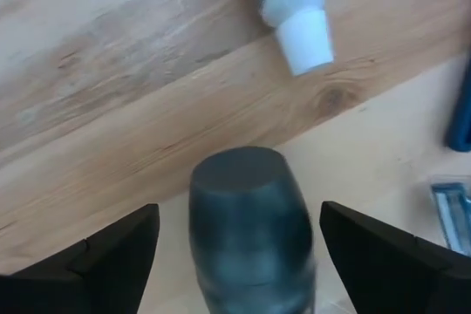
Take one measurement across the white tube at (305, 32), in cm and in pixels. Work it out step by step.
Real span ≈ 1.7 cm
Edges: (277, 38), (328, 28)
Span in the image = √((328 - 277)² + (38 - 28)²) = 52 px
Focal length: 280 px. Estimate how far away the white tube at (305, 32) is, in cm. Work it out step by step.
Distance from the camera = focal length × real span / span in the image = 280 × 1.7 / 52 = 9.2 cm
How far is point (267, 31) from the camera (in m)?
0.112
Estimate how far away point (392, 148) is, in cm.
12.8
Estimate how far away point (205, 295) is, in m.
0.097
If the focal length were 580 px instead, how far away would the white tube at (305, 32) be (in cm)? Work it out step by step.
Distance from the camera = focal length × real span / span in the image = 580 × 1.7 / 52 = 19.0 cm
